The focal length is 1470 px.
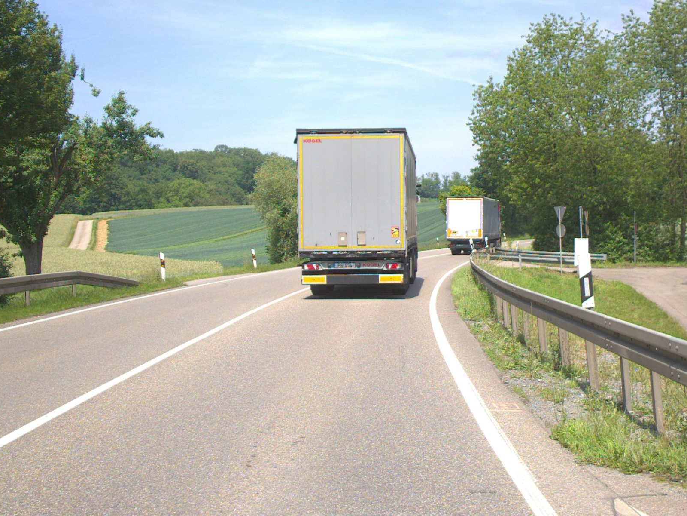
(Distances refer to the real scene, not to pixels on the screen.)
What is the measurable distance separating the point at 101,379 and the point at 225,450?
552 centimetres

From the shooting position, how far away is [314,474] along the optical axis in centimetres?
943

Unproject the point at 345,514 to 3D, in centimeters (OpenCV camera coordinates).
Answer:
(1, 139, 806)

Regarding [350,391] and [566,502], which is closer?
[566,502]

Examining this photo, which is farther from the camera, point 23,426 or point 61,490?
point 23,426

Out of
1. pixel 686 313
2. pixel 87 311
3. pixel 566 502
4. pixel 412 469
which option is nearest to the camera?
pixel 566 502

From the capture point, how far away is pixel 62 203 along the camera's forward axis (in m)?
63.7

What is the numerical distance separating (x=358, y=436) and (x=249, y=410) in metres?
2.02

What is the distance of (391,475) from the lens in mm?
9434

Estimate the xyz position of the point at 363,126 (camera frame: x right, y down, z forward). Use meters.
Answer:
(0.45, -2.96, 33.29)

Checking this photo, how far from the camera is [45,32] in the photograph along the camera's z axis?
112ft

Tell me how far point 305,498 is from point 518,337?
13784mm

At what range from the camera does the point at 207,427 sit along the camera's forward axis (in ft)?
38.6

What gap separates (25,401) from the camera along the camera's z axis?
13754 millimetres

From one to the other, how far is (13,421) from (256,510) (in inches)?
181

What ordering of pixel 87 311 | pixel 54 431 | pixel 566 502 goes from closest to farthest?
1. pixel 566 502
2. pixel 54 431
3. pixel 87 311

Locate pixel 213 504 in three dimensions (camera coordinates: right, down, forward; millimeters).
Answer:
(-743, 1396, 8428)

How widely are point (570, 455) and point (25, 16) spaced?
78.7 ft

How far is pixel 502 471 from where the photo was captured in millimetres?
9654

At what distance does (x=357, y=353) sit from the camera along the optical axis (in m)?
19.1

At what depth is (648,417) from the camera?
12.5 meters

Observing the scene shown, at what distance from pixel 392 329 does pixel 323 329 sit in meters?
1.11
